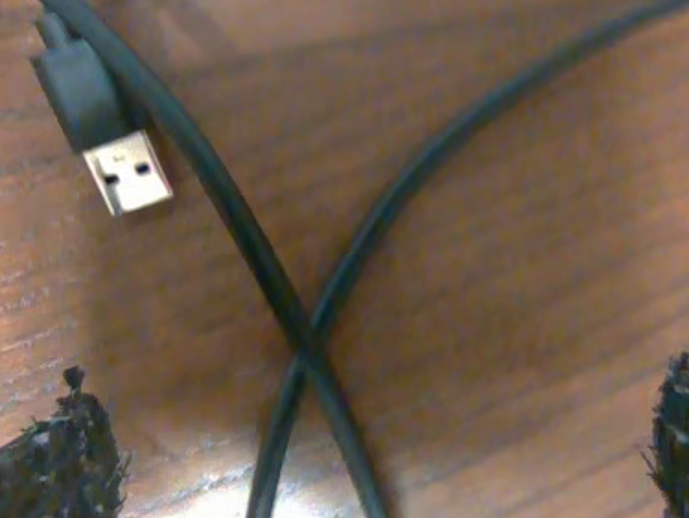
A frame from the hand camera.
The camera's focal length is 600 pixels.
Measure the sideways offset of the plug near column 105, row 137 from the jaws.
4.6 cm left
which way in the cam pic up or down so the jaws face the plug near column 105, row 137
Up
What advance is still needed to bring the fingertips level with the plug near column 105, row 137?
3.0 cm
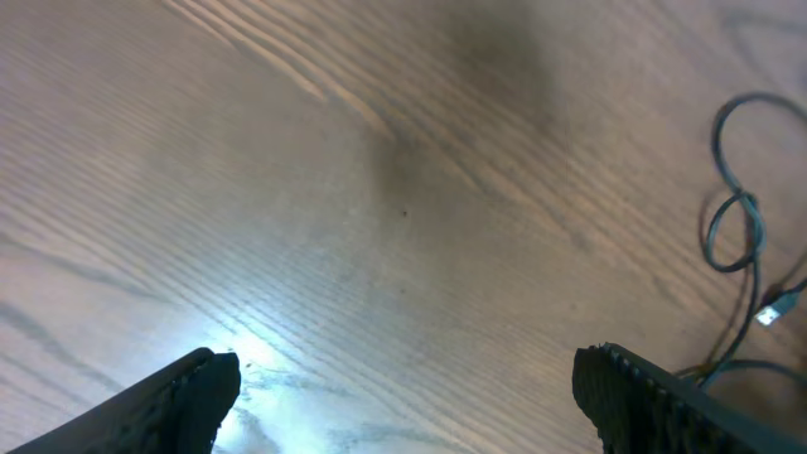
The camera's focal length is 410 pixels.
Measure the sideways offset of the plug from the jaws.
32.0 cm right
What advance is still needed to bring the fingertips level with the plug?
21.3 cm
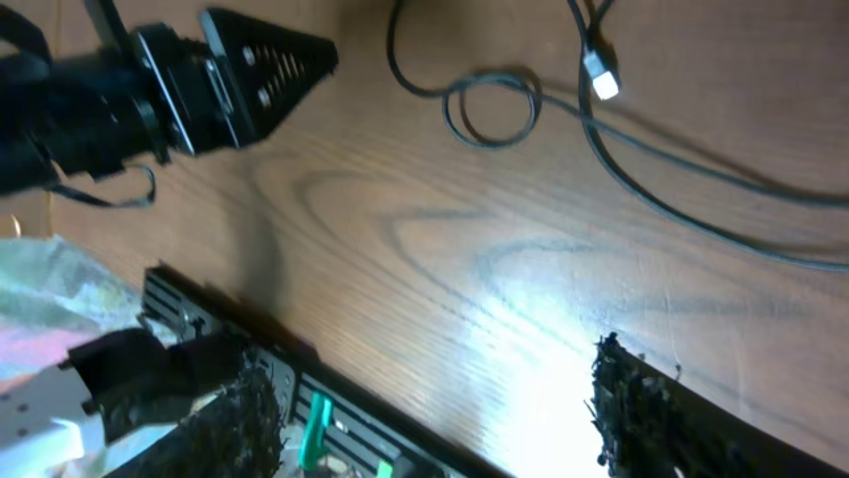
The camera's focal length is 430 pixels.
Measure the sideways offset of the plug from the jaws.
11.9 cm right
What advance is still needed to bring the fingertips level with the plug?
22.4 cm
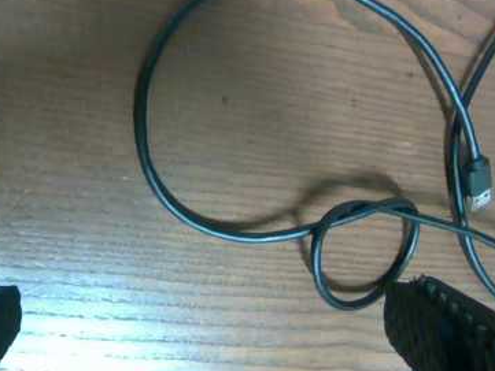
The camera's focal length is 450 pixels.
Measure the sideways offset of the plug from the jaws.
14.1 cm right
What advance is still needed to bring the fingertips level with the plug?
12.9 cm
